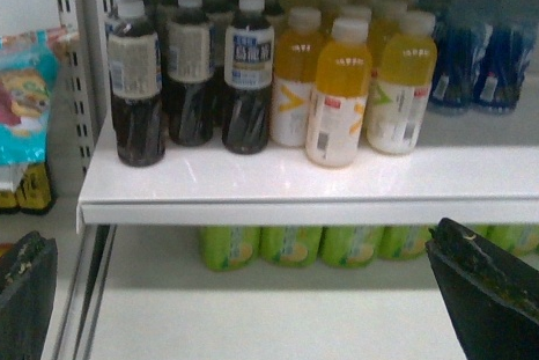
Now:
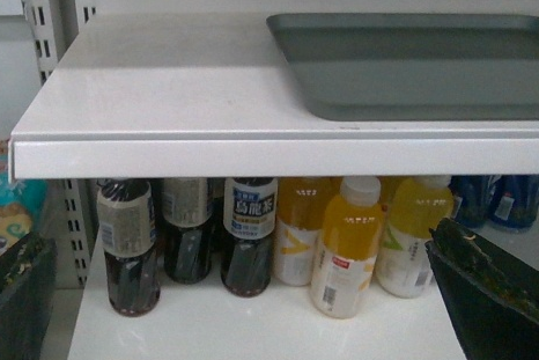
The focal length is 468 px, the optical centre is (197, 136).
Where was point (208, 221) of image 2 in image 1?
[210, 83]
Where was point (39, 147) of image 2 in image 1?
out of view
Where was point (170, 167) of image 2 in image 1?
out of view
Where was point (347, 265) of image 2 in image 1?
[338, 105]
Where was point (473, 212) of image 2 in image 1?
[460, 92]
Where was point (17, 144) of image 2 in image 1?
out of view
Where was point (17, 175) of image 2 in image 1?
out of view
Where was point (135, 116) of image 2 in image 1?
out of view
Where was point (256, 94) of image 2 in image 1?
out of view
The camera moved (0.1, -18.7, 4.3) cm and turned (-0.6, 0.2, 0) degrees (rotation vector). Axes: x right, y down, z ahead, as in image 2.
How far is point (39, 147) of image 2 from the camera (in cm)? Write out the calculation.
In image 1: out of view, so can't triangulate
Estimated depth ≈ 35.7 cm
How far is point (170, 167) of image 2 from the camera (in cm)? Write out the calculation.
In image 1: out of view, so can't triangulate
Estimated depth ≈ 36.2 cm
